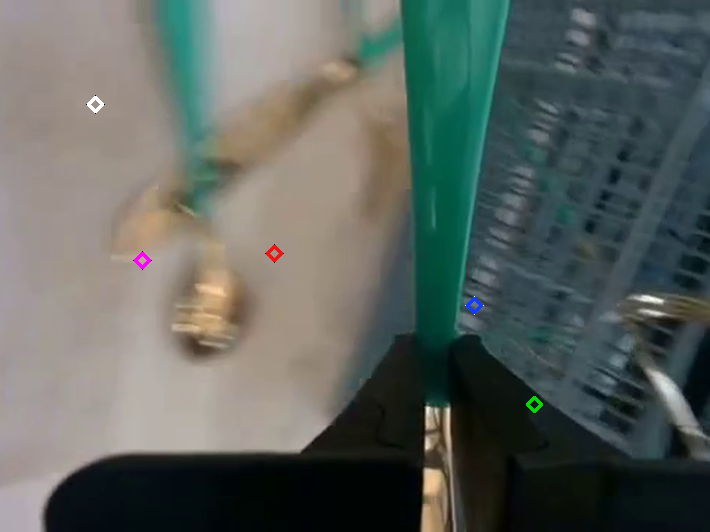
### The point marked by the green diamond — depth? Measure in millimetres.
approximately 70 mm

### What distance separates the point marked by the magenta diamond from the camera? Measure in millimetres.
approximately 195 mm

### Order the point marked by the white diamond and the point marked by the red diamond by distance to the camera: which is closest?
the point marked by the white diamond

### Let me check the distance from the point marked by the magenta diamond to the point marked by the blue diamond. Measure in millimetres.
approximately 161 mm

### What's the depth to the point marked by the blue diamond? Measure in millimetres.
approximately 253 mm

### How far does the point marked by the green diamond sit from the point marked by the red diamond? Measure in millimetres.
approximately 182 mm

